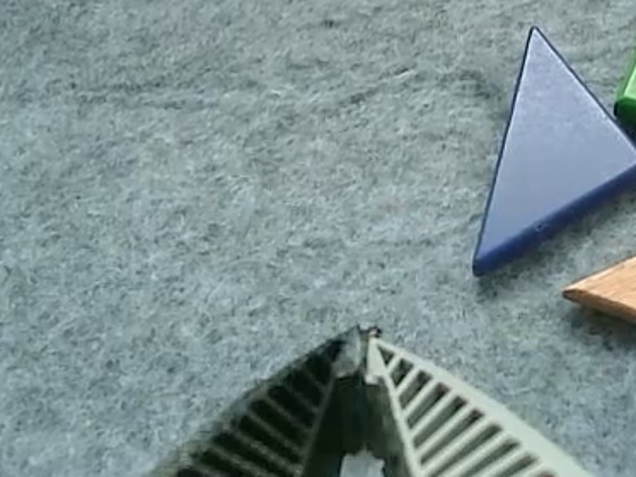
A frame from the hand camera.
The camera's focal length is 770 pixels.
The depth at the dark blue triangle seen at (555, 164) is 0.170 m.
The depth at the spot at (316, 7) is 0.219 m.
The depth at the spot at (558, 51) is 0.183 m.
The depth at the spot at (387, 200) is 0.190 m.
The depth at the spot at (104, 28) is 0.239 m.
The depth at the spot at (398, 149) is 0.194 m.
